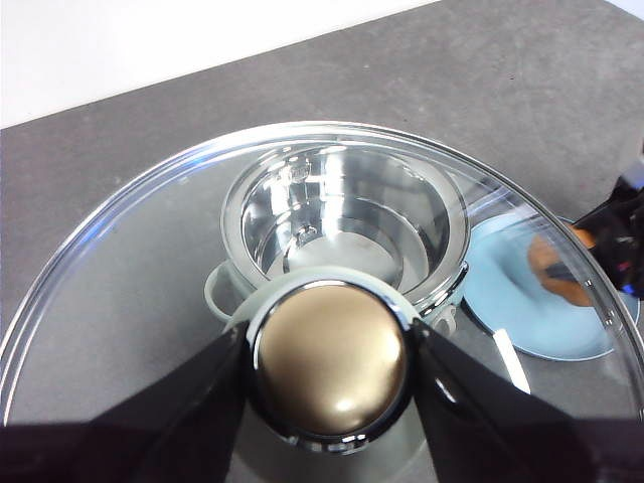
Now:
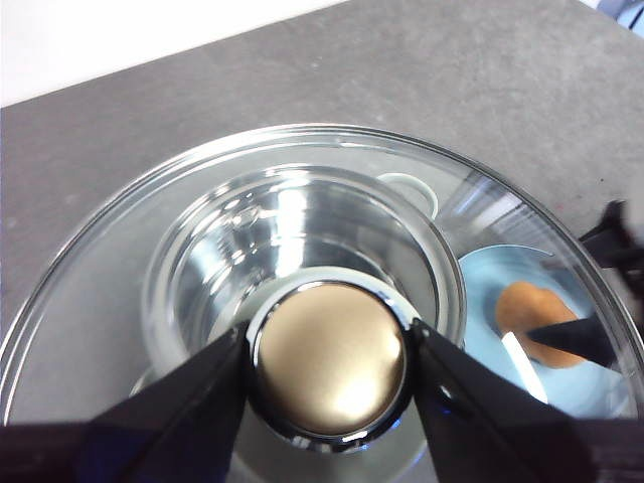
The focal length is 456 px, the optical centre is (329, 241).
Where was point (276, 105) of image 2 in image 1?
[331, 97]
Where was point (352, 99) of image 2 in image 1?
[398, 93]
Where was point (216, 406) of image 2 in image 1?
on the gripper
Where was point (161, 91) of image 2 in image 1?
[236, 85]
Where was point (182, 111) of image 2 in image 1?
[252, 101]
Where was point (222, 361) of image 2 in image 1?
on the gripper
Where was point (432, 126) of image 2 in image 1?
[468, 116]
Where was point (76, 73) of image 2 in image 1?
[170, 71]
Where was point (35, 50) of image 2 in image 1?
[140, 50]
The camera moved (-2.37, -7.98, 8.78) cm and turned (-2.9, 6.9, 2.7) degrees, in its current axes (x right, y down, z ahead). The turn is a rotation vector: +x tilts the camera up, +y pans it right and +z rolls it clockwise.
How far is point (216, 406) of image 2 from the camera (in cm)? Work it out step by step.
Match in image 1: it moves with the camera, so can't triangulate
Depth ~ 9.7 cm
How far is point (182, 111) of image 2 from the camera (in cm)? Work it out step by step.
Match in image 1: (252, 101)
Lens distortion: small
Without the rotation = (252, 101) rotated by (2.9, -6.9, -2.7) degrees = (185, 76)
Disparity in y = 76 - 111 = -35 px
Pixels from centre = 76 - 241 = -165 px
Depth = (focal length * move down - pixels from centre * move ahead) / disparity = (456 * (-7.98) - (-165) * 8.78) / (-35) = (-3638.88 - (-1448.7)) / (-35) = -2190.18 / (-35) = 62.6 cm
